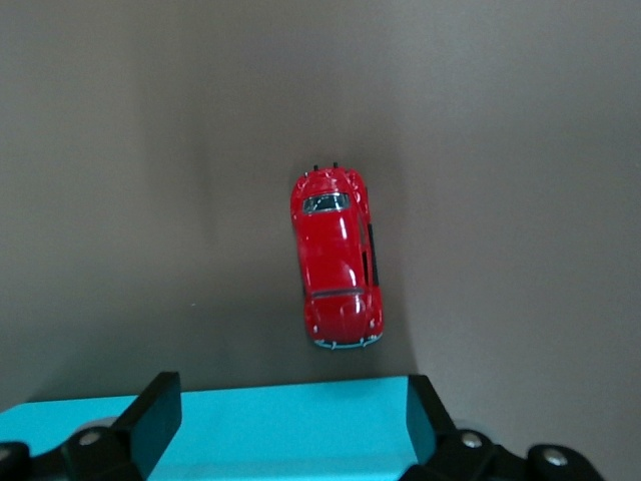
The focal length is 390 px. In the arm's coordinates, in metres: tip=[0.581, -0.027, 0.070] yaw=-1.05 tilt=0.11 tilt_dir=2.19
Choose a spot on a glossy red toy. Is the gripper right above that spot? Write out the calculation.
Glossy red toy: at (331, 205)
Spot straight below the gripper: (310, 346)
Offset right in the picture ≈ 0.012 m
Offset up in the picture ≈ 0.073 m
Picture right, in the arm's axes = (cos(yaw), sin(yaw)) = (cos(-1.05), sin(-1.05)) = (0.498, -0.867)
Picture up, in the arm's axes = (-sin(yaw), cos(yaw)) = (0.867, 0.498)
Move = offset right · picture right + offset up · picture up = 0.012 · (0.498, -0.867) + 0.073 · (0.867, 0.498) = (0.069, 0.026) m
New position = tip + move = (0.581, -0.027) + (0.069, 0.026) = (0.650, -0.001) m
Distance to move = √(0.069² + 0.026²) = 0.074 m
Lined up (within 0.02 m)? 0.074 ≥ 0.02, so no
